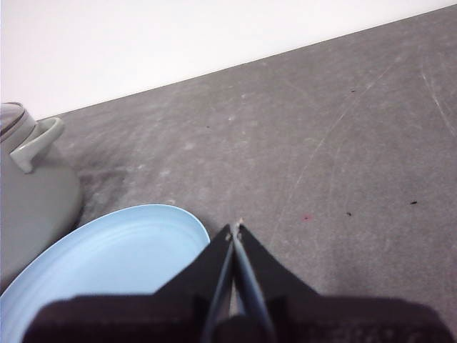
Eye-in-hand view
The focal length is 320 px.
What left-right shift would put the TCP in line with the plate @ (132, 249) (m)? 0.100 left
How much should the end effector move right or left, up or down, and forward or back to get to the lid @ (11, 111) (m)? 0.245 left, 0.004 up, 0.242 forward
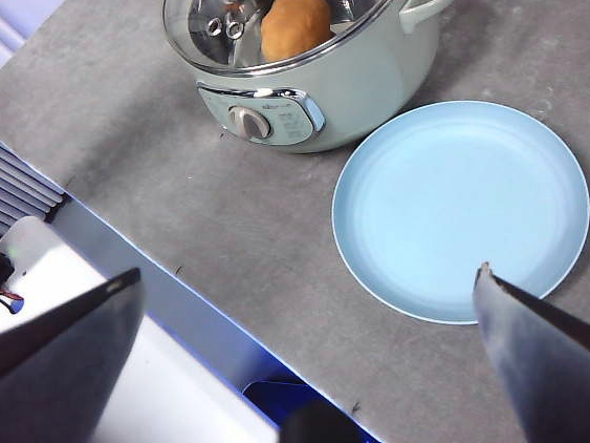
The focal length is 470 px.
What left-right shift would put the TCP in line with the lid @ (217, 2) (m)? 0.095 left
